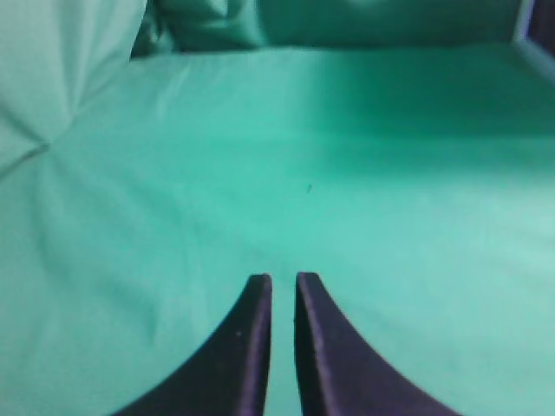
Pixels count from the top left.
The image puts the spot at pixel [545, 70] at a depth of 0.569 metres.
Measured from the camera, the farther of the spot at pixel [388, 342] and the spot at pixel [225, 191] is the spot at pixel [225, 191].
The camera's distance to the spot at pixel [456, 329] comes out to 0.262 metres.
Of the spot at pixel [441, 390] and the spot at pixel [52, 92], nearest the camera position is the spot at pixel [441, 390].
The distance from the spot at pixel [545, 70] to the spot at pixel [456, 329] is 0.463 metres.
